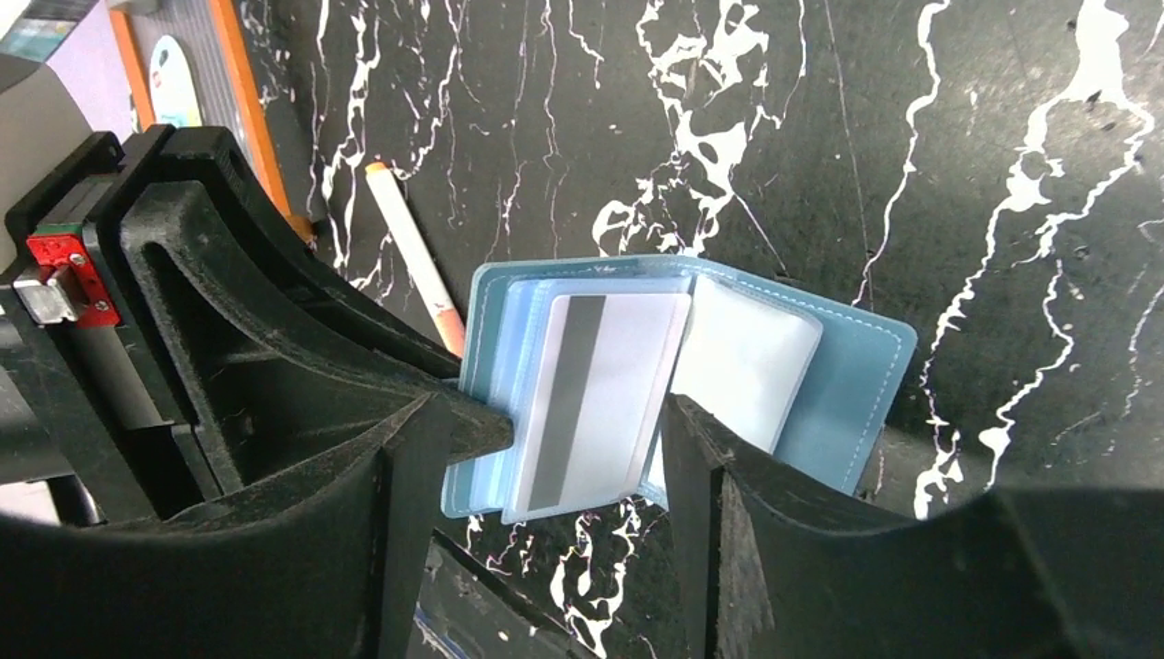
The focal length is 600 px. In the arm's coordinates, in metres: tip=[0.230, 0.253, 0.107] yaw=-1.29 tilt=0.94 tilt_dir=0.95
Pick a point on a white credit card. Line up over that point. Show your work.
White credit card: at (612, 332)
Spot straight below the gripper: (691, 357)
Error right in the image ≈ -0.012 m
Error up in the image ≈ 0.011 m
Image right, in the arm's axes = (cos(yaw), sin(yaw)) = (cos(-1.29), sin(-1.29)) = (0.277, -0.961)
Image up, in the arm's axes = (-sin(yaw), cos(yaw)) = (0.961, 0.277)
Move = error right × image right + error up × image up = -0.012 × (0.277, -0.961) + 0.011 × (0.961, 0.277) = (0.007, 0.015) m
Goal = tip + move = (0.230, 0.253) + (0.007, 0.015) = (0.237, 0.268) m
Length of the move = √(0.007² + 0.015²) = 0.017 m
Lined up to begin with (within 0.02 m)? 0.017 < 0.02, so yes
